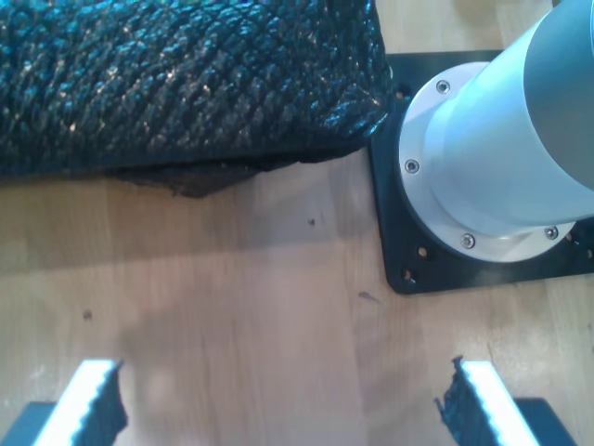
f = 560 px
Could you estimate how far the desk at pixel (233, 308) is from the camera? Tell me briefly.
The desk at pixel (233, 308) lies at roughly 0.316 m from the camera.
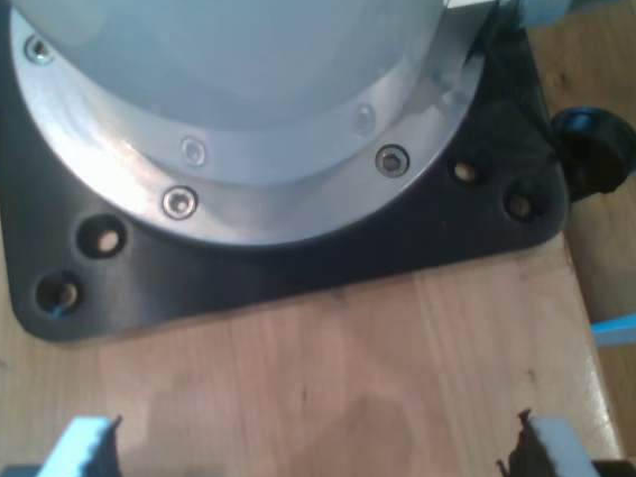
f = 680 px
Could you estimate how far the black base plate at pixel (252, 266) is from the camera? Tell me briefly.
The black base plate at pixel (252, 266) lies at roughly 0.168 m from the camera.
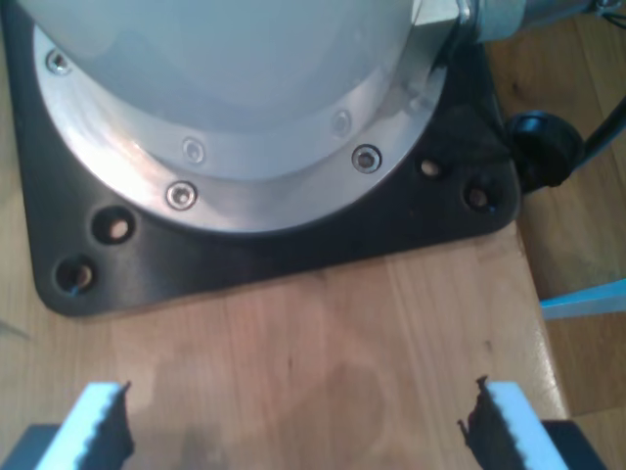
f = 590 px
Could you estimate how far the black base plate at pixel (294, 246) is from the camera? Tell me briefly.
The black base plate at pixel (294, 246) lies at roughly 0.168 m from the camera.
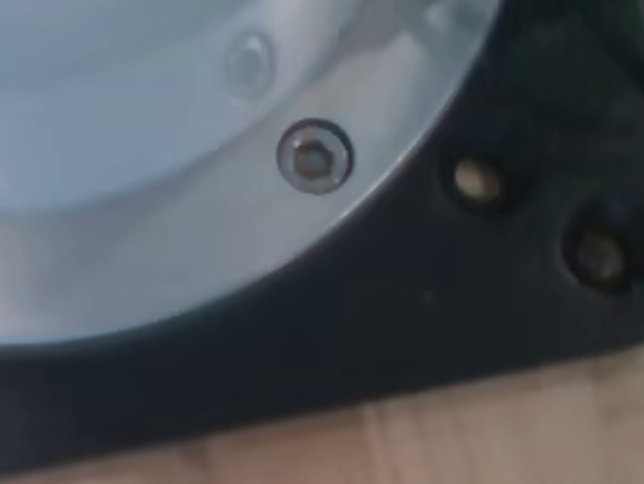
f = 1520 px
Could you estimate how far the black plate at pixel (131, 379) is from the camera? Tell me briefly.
The black plate at pixel (131, 379) lies at roughly 0.166 m from the camera.
